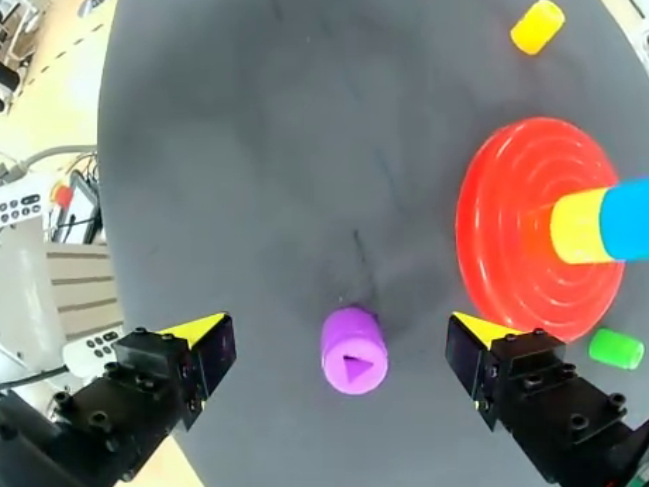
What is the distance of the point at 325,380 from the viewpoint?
0.186 metres

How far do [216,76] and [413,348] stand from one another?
24.1 centimetres

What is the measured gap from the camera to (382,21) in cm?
18.5

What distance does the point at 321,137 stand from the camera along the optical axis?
18.6cm

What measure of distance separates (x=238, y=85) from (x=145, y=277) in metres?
0.157

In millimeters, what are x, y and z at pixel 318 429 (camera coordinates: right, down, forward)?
(-7, 137, 187)

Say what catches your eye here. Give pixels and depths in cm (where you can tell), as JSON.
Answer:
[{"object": "purple cylinder", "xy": [355, 352], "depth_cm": 12.5}, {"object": "yellow cylinder", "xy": [577, 228], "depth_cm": 12.8}, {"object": "green cylinder", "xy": [617, 348]}, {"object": "blue cylinder", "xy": [635, 220]}]

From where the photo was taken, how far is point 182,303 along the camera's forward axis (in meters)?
0.191

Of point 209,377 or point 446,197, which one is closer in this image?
point 209,377

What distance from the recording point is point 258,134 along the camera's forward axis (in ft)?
0.617

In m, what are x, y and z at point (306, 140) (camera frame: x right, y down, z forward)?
(-0.013, -0.067, 0.186)

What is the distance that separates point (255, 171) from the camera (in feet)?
0.617

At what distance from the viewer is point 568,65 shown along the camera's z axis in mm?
174

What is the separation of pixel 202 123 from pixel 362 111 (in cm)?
11.5

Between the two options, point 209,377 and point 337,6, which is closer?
point 209,377

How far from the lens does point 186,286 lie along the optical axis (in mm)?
191

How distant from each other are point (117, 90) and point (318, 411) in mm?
315

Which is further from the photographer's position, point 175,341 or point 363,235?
point 363,235
